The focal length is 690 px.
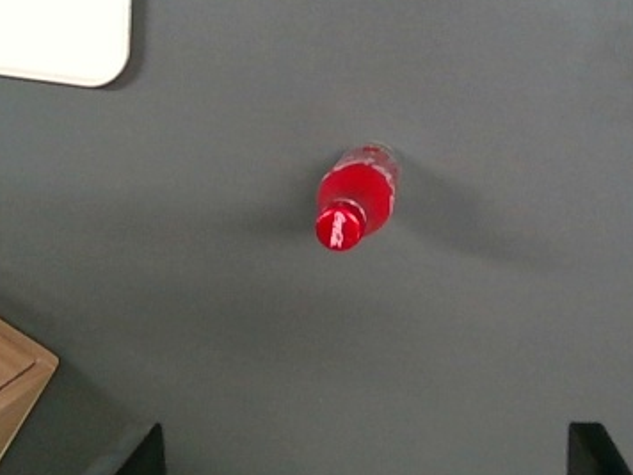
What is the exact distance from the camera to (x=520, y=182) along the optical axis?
0.56 meters

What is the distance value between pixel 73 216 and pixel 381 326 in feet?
0.95

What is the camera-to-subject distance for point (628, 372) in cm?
58.6

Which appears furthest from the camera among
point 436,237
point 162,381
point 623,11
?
point 162,381

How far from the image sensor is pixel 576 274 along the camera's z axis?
0.57 metres

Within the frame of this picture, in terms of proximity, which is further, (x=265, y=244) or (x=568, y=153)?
(x=265, y=244)

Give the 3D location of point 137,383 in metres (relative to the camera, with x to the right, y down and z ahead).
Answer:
(-0.165, 0.136, 0.673)

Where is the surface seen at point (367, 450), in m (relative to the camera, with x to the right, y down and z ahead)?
(0.049, 0.200, 0.651)

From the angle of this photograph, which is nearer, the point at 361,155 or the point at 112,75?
the point at 361,155

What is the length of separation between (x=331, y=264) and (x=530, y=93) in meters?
0.22

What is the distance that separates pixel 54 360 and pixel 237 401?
17.5 cm

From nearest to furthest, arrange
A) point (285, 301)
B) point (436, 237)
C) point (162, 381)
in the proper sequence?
point (436, 237)
point (285, 301)
point (162, 381)

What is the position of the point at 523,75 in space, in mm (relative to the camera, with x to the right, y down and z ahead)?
(168, -132, 535)

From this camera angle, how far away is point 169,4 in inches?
22.50

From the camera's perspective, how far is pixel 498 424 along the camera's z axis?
621 millimetres

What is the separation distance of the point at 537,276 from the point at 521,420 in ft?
0.46

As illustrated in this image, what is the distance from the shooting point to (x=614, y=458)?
117 mm

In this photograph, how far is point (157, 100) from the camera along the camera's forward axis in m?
0.59

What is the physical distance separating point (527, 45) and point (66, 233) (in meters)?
0.43

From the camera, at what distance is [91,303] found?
65.9 cm

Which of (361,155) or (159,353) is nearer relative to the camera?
(361,155)

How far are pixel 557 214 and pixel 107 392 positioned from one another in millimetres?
448

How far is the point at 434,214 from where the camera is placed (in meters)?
0.58
